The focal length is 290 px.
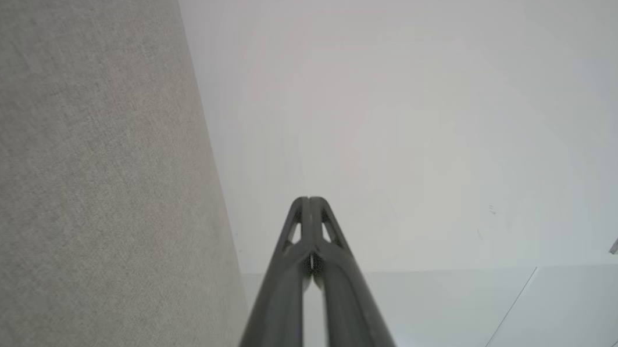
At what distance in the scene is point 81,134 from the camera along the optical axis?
17.5 centimetres

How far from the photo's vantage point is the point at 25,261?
0.468 ft

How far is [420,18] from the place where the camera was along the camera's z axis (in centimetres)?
47.6

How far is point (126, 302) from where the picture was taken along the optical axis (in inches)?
8.47

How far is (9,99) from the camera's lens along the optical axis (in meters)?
0.13

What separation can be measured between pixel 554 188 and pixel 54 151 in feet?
2.78

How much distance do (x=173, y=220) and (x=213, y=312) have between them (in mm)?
175

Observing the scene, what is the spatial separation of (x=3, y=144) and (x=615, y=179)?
3.137 ft

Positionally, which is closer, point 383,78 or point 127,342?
point 127,342

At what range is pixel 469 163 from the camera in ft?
2.02

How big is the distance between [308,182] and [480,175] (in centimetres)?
38.7

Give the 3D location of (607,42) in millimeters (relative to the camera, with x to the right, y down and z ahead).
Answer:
(519, -228, 456)

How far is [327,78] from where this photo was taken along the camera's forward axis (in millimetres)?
544

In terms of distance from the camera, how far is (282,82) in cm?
55.4

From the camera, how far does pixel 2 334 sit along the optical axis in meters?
0.13

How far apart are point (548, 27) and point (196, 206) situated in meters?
0.62

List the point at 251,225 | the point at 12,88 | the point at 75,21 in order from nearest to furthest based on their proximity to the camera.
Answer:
the point at 12,88 < the point at 75,21 < the point at 251,225

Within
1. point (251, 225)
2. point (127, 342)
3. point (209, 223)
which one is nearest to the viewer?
point (127, 342)

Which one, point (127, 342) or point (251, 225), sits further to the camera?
point (251, 225)

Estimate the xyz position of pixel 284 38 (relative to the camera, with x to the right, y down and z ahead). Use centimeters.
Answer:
(-4.4, -24.6, 50.8)

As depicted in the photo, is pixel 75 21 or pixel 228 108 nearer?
pixel 75 21

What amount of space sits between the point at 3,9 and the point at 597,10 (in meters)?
0.72

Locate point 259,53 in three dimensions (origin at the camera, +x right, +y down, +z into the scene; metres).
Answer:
(-0.093, -0.225, 0.523)
